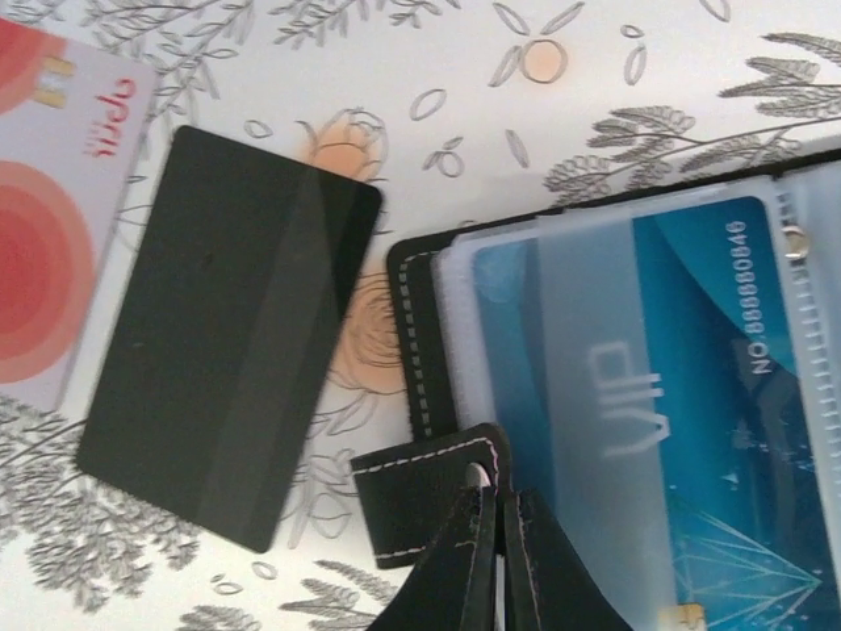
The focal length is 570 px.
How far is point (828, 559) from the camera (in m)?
0.097
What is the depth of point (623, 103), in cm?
11.4
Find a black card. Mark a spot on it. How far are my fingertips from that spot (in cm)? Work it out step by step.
Where the fingertips would meet: pixel (502, 519), depth ≈ 9.5 cm
Black card: pixel (258, 230), depth ≈ 12.7 cm
Ahead = object depth − fingertip depth = 12.7 − 9.5 = 3.2 cm
Right of the fingertips ≈ -5.4 cm
Down from the fingertips ≈ -5.3 cm
Straight-line distance = √(ahead² + right² + down²) = √(3.2² + (-5.4)² + (-5.3)²) = 8.2 cm
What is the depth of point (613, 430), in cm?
10.3
